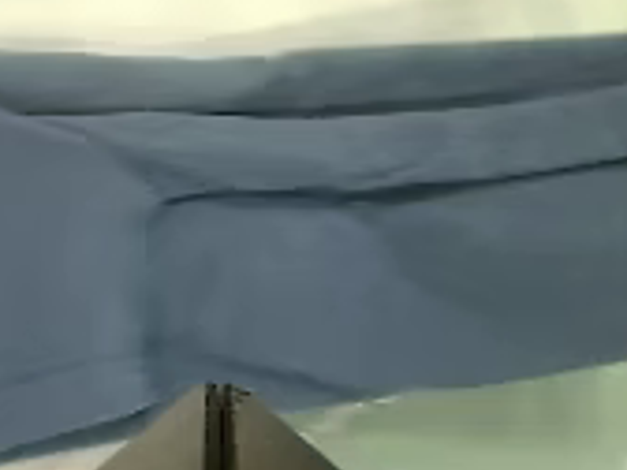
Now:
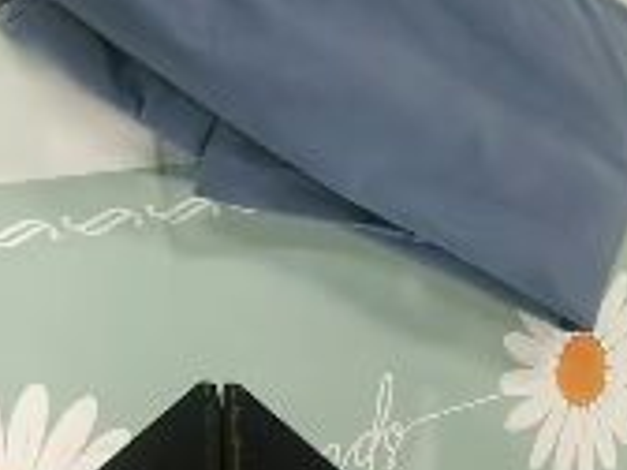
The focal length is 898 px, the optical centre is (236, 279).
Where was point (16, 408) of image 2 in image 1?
out of view
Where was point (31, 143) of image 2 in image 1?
out of view
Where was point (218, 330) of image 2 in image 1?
out of view
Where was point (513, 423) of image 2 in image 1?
out of view
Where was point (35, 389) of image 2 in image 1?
out of view
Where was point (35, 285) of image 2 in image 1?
out of view
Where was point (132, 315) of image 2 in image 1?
out of view
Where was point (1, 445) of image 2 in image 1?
out of view
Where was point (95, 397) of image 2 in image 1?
out of view
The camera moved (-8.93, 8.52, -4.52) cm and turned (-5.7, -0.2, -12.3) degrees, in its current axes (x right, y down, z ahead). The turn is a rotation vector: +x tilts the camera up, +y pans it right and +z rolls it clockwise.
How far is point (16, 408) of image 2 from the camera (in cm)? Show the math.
Same point in image 1: out of view, so can't triangulate
Estimated depth ~ 32.8 cm
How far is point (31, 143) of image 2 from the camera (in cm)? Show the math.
Same point in image 1: out of view, so can't triangulate
Estimated depth ~ 33.0 cm
